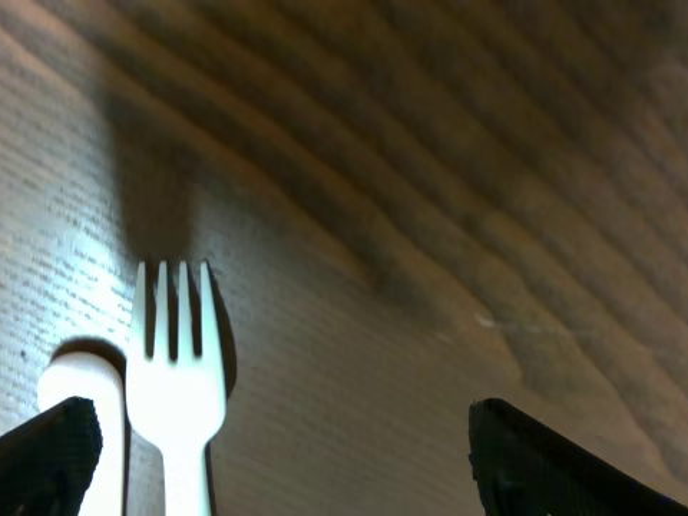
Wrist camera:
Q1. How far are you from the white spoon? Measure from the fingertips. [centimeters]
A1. Roughly 6.4cm.

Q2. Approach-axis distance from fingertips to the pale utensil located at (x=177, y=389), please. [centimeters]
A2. Roughly 3.3cm.

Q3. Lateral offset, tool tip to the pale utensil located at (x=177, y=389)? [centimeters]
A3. 2.8cm left to line up with the pale utensil located at (x=177, y=389).

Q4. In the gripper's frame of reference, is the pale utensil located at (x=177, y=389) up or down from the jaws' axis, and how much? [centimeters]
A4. The up/down offset of the pale utensil located at (x=177, y=389) from the tool axis, in the tool frame, is 2.1cm down.

